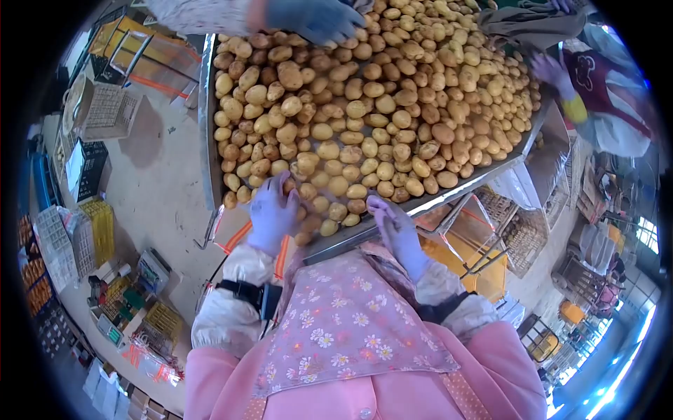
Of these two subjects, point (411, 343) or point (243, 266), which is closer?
point (411, 343)

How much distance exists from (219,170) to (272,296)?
0.31 metres

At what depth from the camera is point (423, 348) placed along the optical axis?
0.694 feet

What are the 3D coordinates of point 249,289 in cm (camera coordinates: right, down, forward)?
(-16.4, 11.4, 32.9)

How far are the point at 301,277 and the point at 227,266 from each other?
0.14 meters

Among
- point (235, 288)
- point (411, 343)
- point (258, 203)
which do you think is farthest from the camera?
point (258, 203)

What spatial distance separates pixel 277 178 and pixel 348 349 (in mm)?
317

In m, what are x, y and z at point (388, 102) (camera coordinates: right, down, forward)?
(0.090, -0.256, 0.400)

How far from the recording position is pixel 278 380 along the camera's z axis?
171mm

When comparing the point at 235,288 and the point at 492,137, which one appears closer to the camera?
the point at 235,288

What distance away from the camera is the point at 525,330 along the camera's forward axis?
1961 millimetres

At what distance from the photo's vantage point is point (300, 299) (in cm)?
31.5

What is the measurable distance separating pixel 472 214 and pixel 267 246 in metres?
0.88

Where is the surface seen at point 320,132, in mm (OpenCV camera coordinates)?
(-54, -189, 423)

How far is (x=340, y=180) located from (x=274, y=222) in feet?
0.59

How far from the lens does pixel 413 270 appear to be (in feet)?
1.25

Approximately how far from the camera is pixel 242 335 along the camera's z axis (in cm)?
28.7

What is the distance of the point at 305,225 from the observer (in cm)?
50.7

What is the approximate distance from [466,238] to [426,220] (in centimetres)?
27.0

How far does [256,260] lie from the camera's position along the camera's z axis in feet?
1.14

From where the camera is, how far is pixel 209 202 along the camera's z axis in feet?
1.33

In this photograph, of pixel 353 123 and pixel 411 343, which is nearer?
pixel 411 343

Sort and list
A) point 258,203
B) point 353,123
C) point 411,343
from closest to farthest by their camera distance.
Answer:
point 411,343, point 258,203, point 353,123
